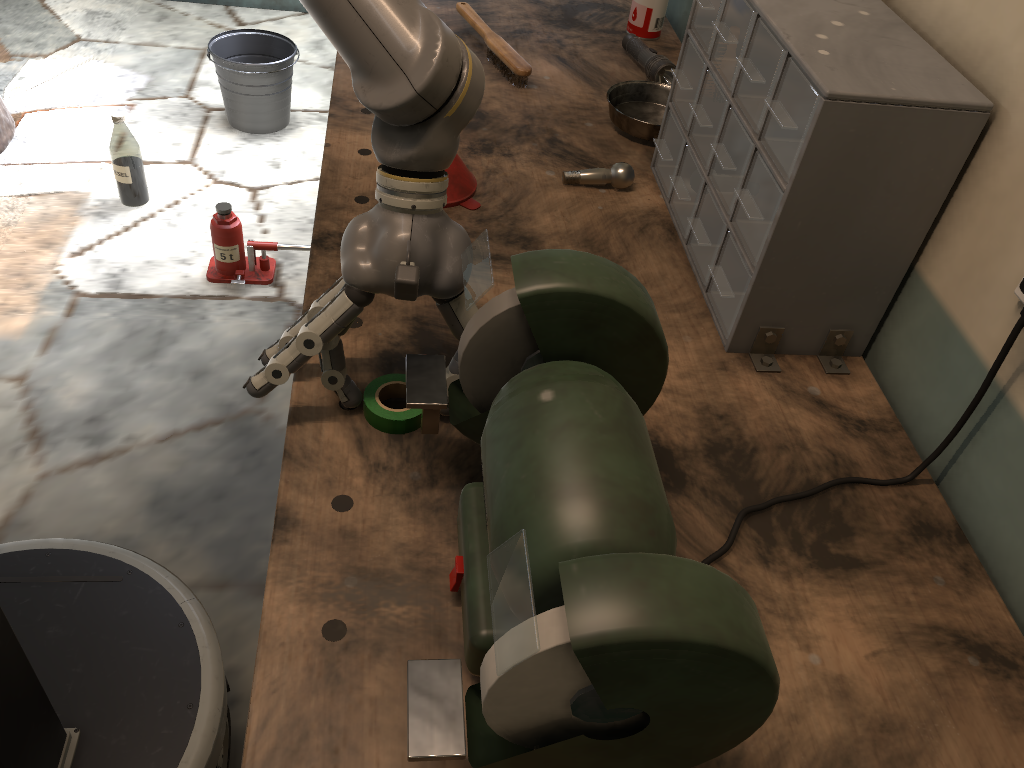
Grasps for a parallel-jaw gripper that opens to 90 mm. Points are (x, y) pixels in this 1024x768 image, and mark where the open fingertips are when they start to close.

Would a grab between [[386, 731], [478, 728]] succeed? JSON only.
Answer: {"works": true}

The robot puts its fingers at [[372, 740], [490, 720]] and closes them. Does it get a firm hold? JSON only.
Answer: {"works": true}

